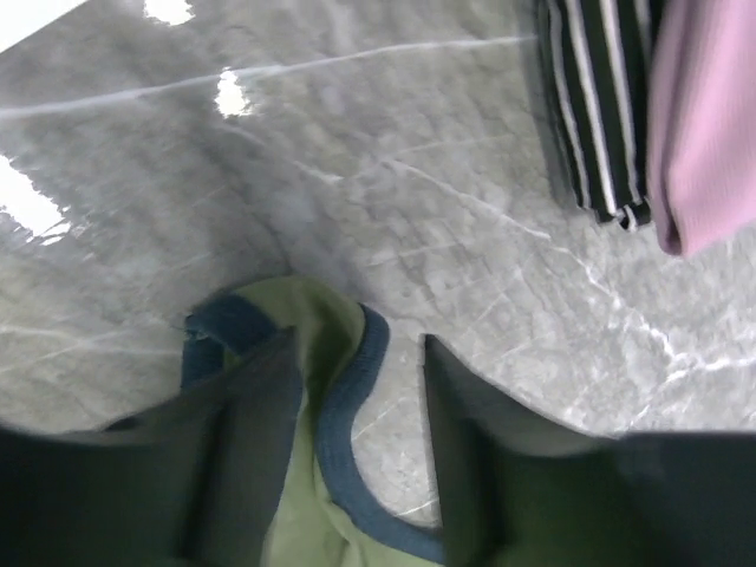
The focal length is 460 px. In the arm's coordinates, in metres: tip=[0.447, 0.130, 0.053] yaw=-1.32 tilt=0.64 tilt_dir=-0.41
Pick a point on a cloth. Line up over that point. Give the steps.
Cloth: at (702, 124)
Going straight down, the gripper lands at: (330, 307)
Gap right in the picture ~ 0.102 m
Gap up in the picture ~ 0.067 m
Picture right, in the arm's axes = (cos(yaw), sin(yaw)) = (cos(-1.32), sin(-1.32)) = (0.248, -0.969)
Picture up, in the arm's axes = (-sin(yaw), cos(yaw)) = (0.969, 0.248)
Move = gap right * picture right + gap up * picture up = 0.102 * (0.248, -0.969) + 0.067 * (0.969, 0.248) = (0.090, -0.082) m
New position = tip + move = (0.447, 0.130) + (0.090, -0.082) = (0.537, 0.048) m
Length of the move = sqrt(0.090**2 + (-0.082)**2) = 0.122 m
Lined up to begin with (within 0.02 m)? 0.122 >= 0.02, so no
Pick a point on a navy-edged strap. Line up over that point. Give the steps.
Navy-edged strap: at (350, 390)
Going straight down, the gripper lands at: (330, 307)
Gap right in the picture ~ 0.005 m
Gap up in the picture ~ -0.034 m
Picture right, in the arm's axes = (cos(yaw), sin(yaw)) = (cos(-1.32), sin(-1.32)) = (0.248, -0.969)
Picture up, in the arm's axes = (-sin(yaw), cos(yaw)) = (0.969, 0.248)
Move = gap right * picture right + gap up * picture up = 0.005 * (0.248, -0.969) + (-0.034) * (0.969, 0.248) = (-0.032, -0.013) m
New position = tip + move = (0.447, 0.130) + (-0.032, -0.013) = (0.415, 0.117) m
Length of the move = sqrt((-0.032)**2 + (-0.013)**2) = 0.035 m
Lined up to begin with (within 0.02 m)? 0.035 >= 0.02, so no
